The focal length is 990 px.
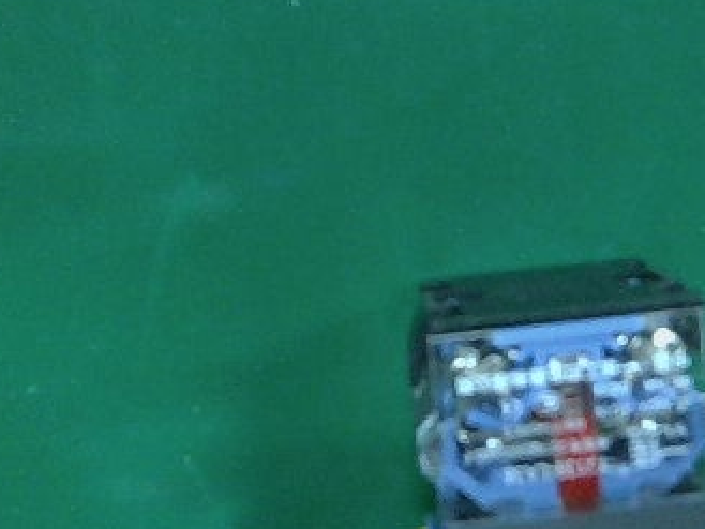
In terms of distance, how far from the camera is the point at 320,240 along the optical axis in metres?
0.133

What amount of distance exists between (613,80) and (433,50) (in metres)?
0.024

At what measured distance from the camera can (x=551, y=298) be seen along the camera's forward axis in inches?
4.88

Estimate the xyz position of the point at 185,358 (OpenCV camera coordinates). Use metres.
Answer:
(-0.022, 0.013, 0.137)

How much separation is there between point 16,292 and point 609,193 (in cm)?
7.9

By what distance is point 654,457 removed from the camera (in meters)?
0.118

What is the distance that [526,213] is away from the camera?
0.132 meters

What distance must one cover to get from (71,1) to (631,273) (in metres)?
0.079

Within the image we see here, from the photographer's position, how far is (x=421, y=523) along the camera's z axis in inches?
5.60

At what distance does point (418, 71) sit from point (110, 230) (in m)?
0.045

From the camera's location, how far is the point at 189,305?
5.31 inches

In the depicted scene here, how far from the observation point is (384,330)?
0.447ft

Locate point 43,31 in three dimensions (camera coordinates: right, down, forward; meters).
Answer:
(-0.038, -0.029, 0.126)

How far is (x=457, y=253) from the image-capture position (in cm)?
13.4

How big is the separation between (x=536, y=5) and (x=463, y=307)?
4.0 cm

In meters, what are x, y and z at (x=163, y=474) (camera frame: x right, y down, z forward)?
(-0.026, 0.029, 0.140)

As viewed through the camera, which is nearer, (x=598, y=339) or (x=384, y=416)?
(x=598, y=339)

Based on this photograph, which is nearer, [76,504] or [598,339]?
[598,339]

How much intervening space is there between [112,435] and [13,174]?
0.122 ft

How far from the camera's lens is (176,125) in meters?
0.129
